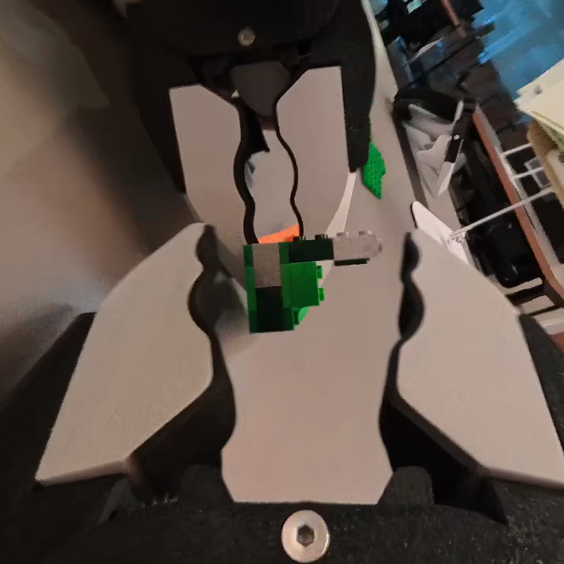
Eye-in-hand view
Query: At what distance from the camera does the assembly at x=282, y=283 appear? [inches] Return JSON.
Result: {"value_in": 5.6}
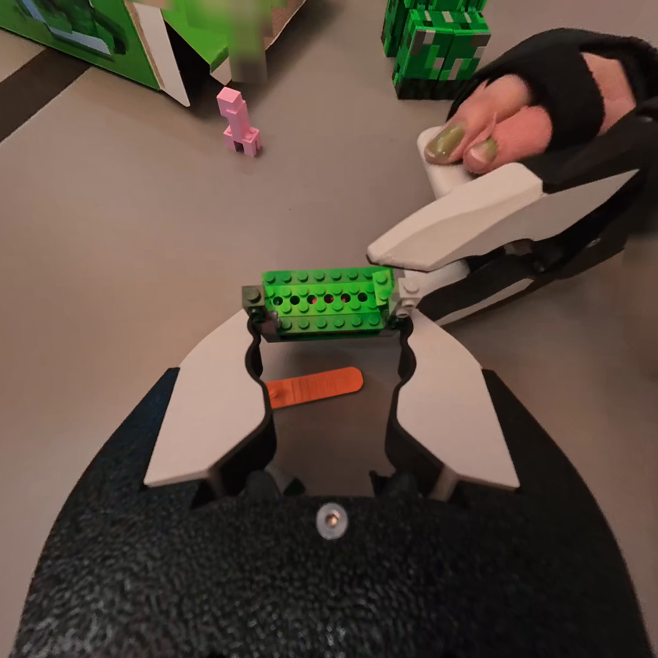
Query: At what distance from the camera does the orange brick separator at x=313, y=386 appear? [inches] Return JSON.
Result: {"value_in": 6.6}
